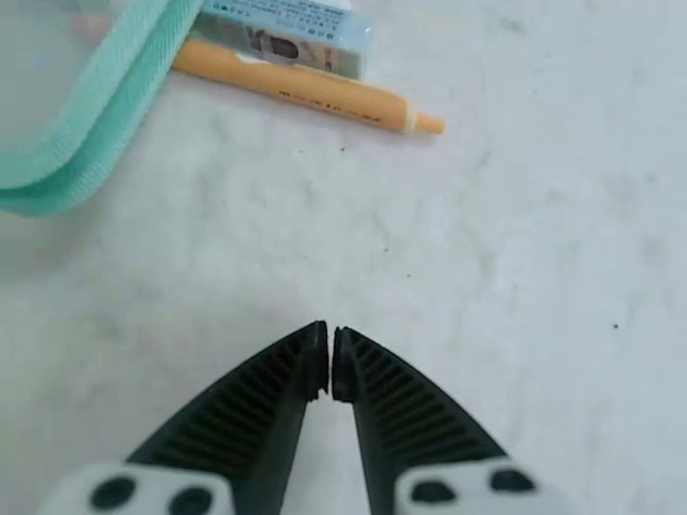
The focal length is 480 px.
The depth of pixel (652,121) is 19 cm.
Of pixel (400,31) and pixel (465,359), the camera is closer to pixel (465,359).
Between pixel (383,32) and pixel (4,398), the one closer to the camera is pixel (4,398).
The distance between the camera and pixel (503,159) comes out to 19 cm.
In camera coordinates, pixel (23,304) has a depth of 17 cm.
